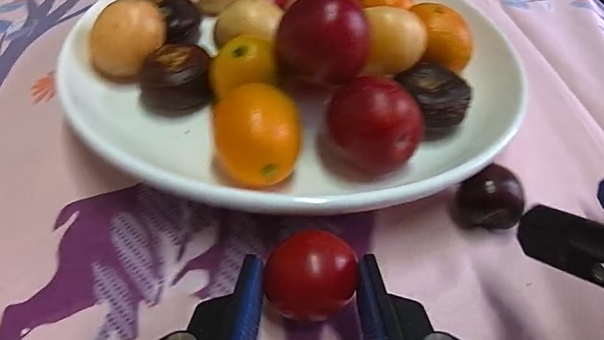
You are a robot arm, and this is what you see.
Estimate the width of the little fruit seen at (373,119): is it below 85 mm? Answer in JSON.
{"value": true}
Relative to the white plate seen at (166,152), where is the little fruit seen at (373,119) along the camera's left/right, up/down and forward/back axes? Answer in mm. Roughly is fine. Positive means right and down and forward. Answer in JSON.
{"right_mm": 86, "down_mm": -11, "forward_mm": -21}
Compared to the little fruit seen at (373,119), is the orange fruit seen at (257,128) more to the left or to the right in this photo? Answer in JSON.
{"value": "left"}
